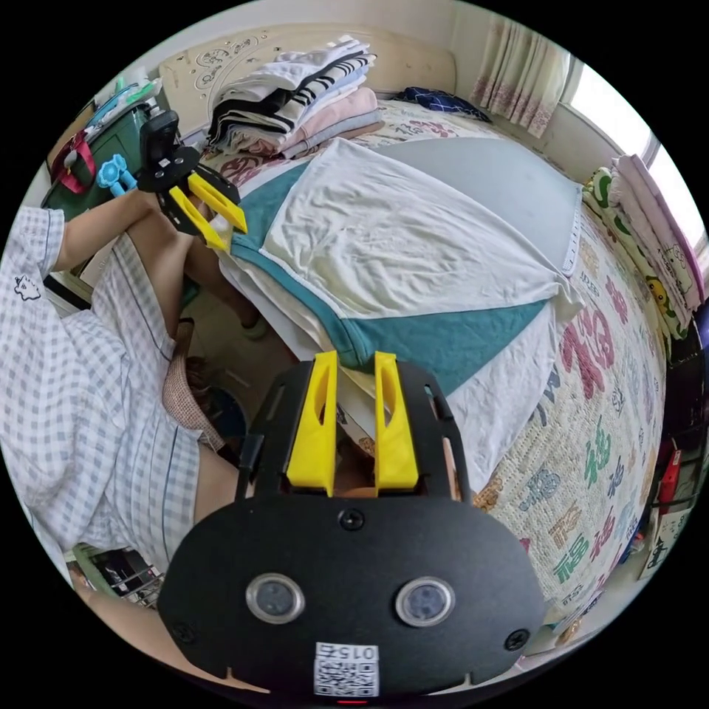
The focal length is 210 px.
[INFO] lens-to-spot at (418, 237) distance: 28.1 cm
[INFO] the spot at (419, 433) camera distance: 7.2 cm
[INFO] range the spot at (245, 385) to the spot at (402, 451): 90.0 cm
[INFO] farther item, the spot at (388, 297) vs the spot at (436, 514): the spot at (388, 297)
